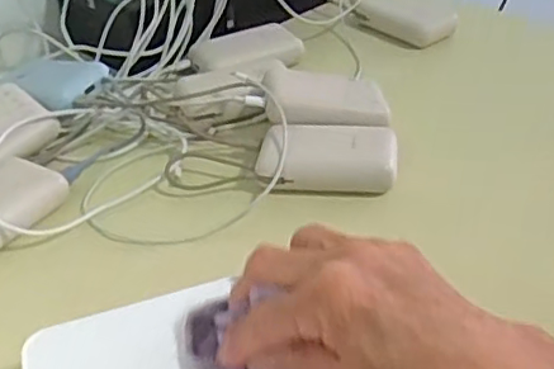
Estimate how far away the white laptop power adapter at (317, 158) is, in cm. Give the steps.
Endpoints: (257, 156), (397, 160)
True span ≈ 10.7 cm
Apparent span = sqrt((397 - 257)^2 + (160 - 156)^2) = 140 px
Focal length ≈ 710 px
Depth = focal length * true span / apparent span = 710 * 10.7 / 140 = 54.3 cm
